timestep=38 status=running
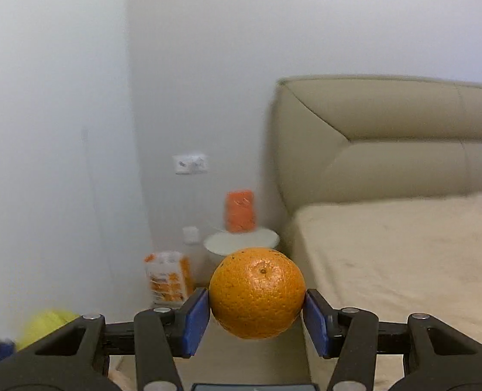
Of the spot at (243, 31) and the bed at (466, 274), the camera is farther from the spot at (243, 31).
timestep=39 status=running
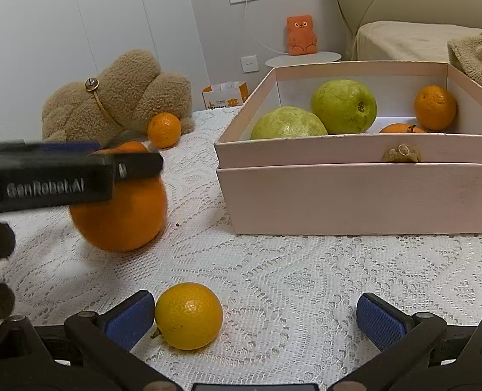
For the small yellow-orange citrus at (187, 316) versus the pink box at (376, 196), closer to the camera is the small yellow-orange citrus.
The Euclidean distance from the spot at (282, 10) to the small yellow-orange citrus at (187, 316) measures 1.6 metres.
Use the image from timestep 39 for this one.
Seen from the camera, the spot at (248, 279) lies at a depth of 0.2 metres.
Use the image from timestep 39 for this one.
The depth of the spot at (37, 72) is 0.6 metres.
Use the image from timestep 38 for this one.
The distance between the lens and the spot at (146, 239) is 1.7 metres.
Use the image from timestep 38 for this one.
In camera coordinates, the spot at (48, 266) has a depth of 0.9 metres.
